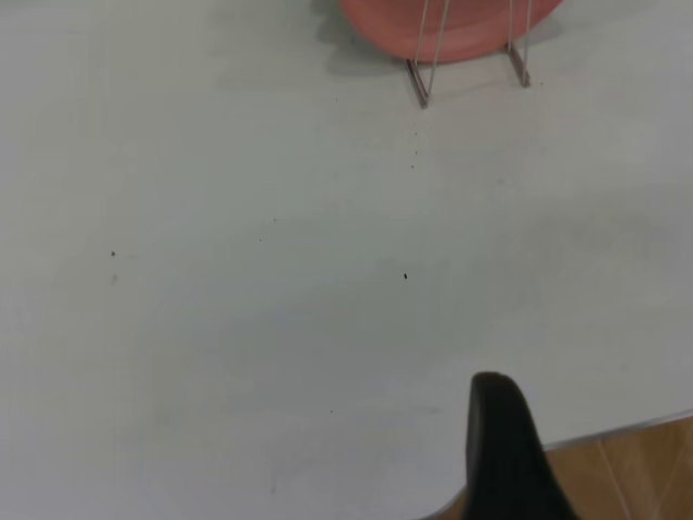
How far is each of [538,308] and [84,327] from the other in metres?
0.311

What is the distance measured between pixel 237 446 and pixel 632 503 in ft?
0.789

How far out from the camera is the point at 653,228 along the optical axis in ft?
1.549

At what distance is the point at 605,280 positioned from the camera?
45.6cm

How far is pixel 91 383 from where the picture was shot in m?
0.448

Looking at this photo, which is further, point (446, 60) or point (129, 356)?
point (446, 60)

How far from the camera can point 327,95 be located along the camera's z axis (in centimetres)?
55.1

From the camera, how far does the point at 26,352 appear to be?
0.462 meters

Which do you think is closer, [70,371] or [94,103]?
[70,371]

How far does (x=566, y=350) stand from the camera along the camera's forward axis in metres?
0.435

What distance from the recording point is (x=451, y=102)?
54.0 centimetres

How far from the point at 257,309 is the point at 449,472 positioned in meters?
0.167

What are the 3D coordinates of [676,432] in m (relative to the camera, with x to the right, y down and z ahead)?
(0.203, 0.106, 0.412)

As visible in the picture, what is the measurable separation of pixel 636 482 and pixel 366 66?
0.372m

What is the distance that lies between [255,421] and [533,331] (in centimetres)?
19.0

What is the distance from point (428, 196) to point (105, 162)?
0.254 meters

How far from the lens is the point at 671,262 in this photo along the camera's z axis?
1.506 ft

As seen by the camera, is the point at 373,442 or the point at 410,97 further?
the point at 410,97

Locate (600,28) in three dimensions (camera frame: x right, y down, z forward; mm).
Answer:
(213, -193, 565)

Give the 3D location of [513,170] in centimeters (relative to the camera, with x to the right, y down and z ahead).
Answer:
(12.6, -6.7, 50.4)

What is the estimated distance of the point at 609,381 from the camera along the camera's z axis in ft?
1.388
